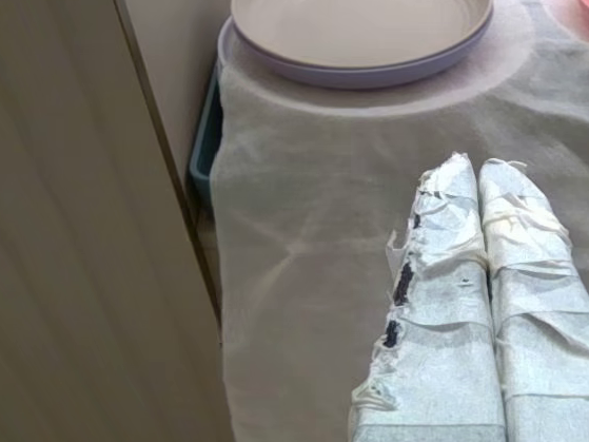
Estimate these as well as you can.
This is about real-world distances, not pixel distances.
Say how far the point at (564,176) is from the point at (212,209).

My estimate is 24.1 cm.

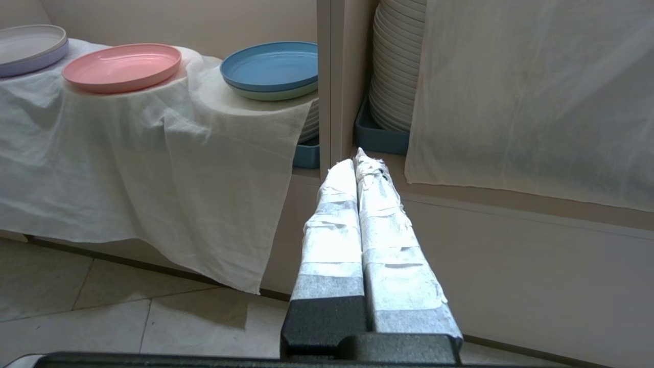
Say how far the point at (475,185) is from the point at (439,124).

My estimate is 10.0 cm.

